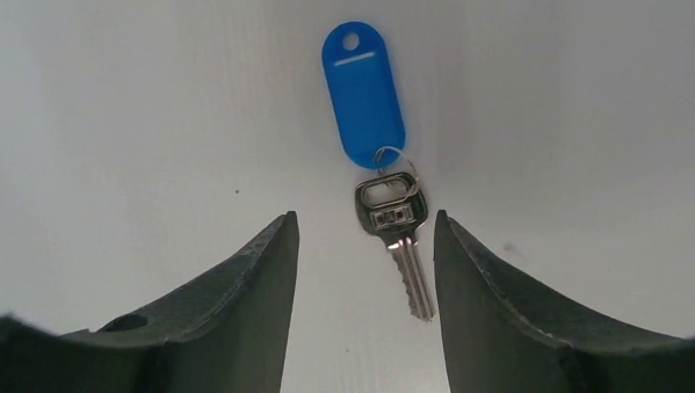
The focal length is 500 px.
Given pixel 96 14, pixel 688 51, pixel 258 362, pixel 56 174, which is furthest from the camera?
pixel 56 174

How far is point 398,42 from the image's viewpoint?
0.161m

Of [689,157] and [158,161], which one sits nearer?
[689,157]

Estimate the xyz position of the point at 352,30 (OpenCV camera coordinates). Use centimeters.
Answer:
(0.2, -5.5, 16.3)

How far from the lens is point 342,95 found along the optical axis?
16.7 centimetres

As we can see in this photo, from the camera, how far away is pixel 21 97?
0.704 ft

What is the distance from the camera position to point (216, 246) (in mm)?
198

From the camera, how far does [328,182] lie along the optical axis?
17.8 centimetres

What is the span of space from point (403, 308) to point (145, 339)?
4.79 inches

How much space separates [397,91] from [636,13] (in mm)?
74

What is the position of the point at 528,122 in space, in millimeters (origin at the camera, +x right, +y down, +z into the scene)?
(57, -23, 153)

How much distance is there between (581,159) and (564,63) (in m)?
0.030

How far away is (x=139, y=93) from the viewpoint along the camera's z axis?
19.6 cm

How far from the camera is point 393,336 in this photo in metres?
0.181

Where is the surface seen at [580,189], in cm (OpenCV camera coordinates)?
(7.2, -0.2, 15.2)

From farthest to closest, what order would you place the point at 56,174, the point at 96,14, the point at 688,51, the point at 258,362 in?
the point at 56,174
the point at 96,14
the point at 688,51
the point at 258,362

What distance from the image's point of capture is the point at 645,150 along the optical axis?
0.144 metres

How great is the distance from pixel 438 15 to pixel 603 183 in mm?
73

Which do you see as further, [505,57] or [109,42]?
[109,42]

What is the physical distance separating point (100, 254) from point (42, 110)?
0.065 metres

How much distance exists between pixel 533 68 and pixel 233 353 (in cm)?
12.0

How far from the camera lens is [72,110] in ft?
0.681

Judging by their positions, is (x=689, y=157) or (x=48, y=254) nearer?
(x=689, y=157)
